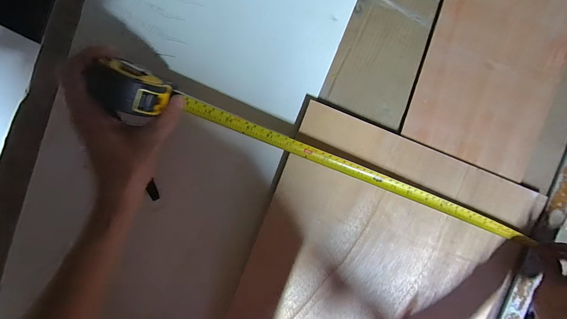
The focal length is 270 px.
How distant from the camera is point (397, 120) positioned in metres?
0.368

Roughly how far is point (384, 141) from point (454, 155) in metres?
0.107

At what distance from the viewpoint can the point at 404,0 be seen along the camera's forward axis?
1.138 ft

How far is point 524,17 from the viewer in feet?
1.186

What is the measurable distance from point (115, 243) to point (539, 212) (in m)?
0.553

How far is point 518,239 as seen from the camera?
39.4 centimetres

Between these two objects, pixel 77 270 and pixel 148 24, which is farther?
pixel 148 24

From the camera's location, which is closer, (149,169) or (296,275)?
(149,169)

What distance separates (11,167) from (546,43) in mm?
700

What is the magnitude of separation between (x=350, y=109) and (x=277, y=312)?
301mm

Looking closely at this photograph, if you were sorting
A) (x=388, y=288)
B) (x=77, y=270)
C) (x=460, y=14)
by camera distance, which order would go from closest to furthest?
1. (x=77, y=270)
2. (x=460, y=14)
3. (x=388, y=288)

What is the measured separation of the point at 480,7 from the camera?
13.81 inches

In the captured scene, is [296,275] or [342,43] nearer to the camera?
[342,43]

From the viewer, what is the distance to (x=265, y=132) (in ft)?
1.062

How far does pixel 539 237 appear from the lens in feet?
1.362

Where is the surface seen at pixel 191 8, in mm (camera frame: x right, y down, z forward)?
(-107, -176, 319)

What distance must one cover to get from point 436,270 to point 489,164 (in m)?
0.170

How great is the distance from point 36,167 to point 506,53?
0.616 m

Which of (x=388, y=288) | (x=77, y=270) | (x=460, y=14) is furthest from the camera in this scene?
(x=388, y=288)

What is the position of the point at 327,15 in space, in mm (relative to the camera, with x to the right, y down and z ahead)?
(54, -175, 331)

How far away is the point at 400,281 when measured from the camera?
1.315ft

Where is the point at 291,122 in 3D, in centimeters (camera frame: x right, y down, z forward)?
(1.1, -4.8, 35.5)

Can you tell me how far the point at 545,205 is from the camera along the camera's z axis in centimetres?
41.1
